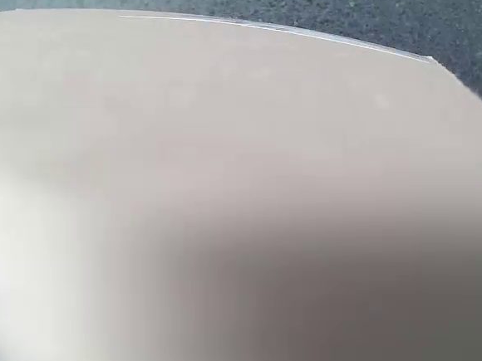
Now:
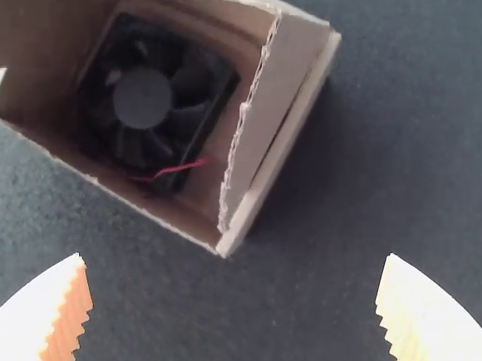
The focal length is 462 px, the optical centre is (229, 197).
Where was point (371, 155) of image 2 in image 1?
out of view
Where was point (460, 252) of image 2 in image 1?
out of view
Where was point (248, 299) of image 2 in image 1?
out of view
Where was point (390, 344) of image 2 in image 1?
out of view
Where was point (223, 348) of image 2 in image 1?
out of view
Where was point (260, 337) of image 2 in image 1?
out of view
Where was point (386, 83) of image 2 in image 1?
out of view
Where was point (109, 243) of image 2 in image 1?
out of view
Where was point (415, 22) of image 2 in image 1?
out of view
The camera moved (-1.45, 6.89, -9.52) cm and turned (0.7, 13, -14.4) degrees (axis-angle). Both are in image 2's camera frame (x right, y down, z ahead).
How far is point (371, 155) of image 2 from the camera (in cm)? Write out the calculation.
In image 1: out of view, so can't triangulate
Depth by eye ≈ 30.0 cm
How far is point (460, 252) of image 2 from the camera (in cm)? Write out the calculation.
In image 1: out of view, so can't triangulate
Depth by eye ≈ 29.2 cm
